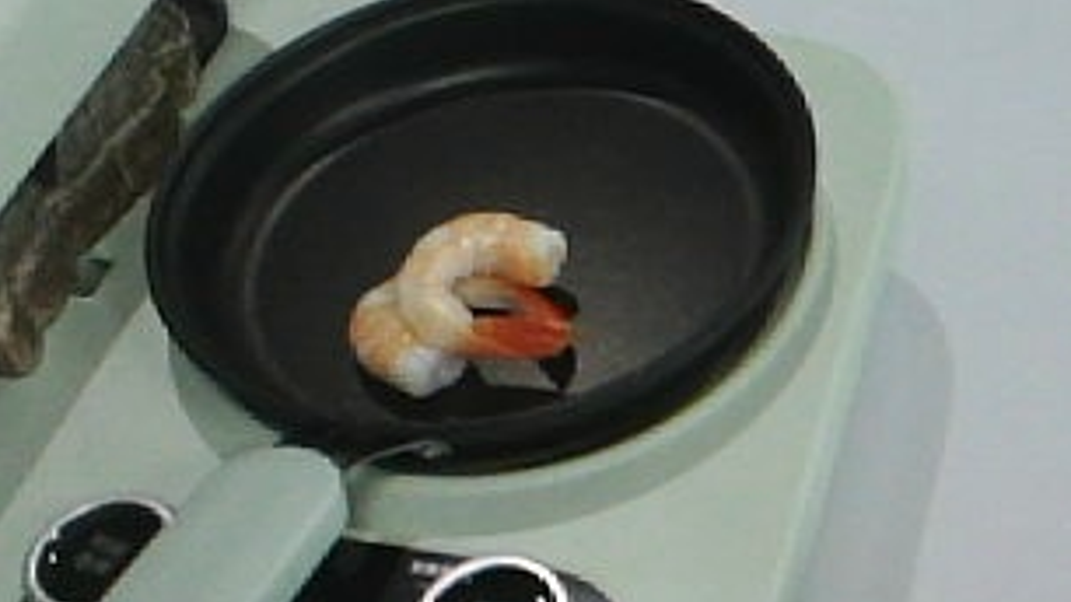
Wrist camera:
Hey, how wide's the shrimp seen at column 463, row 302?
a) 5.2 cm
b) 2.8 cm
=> a
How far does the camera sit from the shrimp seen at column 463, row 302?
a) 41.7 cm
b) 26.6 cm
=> a
